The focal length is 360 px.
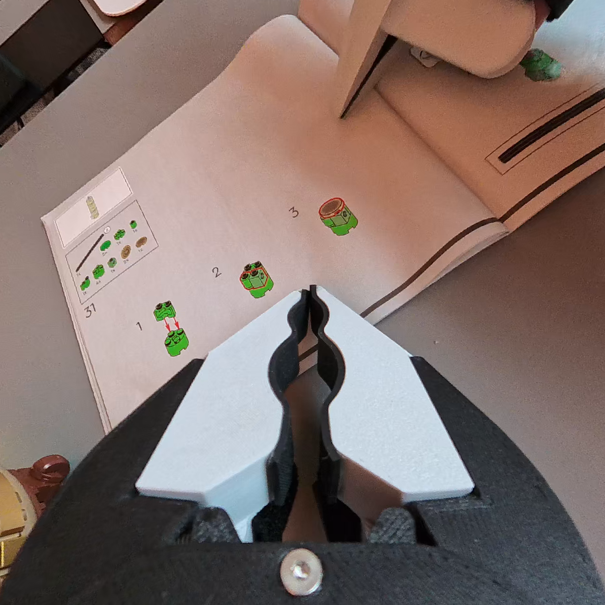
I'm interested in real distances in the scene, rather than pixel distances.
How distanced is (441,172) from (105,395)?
0.187 m

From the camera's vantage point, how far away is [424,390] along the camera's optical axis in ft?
0.274

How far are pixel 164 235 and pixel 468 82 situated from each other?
162 mm

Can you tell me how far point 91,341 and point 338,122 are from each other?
167 millimetres

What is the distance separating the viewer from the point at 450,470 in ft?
0.213

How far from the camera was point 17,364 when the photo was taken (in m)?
0.202

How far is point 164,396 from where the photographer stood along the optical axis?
8.4cm

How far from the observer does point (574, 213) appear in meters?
0.132

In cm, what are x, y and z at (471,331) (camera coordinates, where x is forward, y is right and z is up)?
(13.1, 6.3, -1.1)

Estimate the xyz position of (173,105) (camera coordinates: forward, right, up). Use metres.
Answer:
(0.225, -0.078, 0.118)

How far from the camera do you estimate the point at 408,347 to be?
0.136 meters

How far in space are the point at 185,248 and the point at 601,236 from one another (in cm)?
17.7

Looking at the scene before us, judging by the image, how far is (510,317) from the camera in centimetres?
12.8

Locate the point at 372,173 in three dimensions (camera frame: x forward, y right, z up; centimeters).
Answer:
(16.3, 3.2, 5.7)

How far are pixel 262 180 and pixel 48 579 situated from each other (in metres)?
0.166

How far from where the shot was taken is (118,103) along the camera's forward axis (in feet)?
0.803

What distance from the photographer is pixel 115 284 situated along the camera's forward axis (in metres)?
0.195
